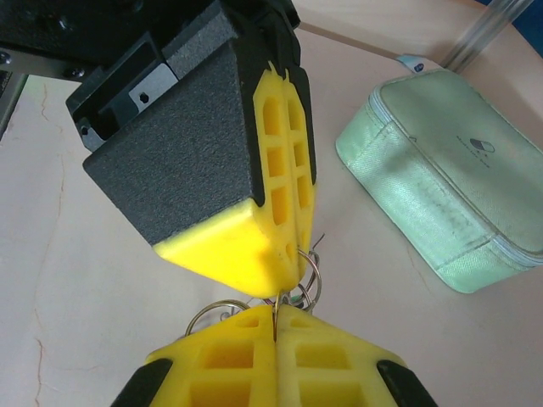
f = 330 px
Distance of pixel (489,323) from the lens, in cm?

36.9 cm

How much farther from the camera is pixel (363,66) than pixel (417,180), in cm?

23.5 cm

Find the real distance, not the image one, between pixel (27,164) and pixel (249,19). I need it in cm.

26.9 cm

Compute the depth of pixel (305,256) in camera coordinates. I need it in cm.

10.2 cm

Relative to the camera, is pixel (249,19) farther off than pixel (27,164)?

No

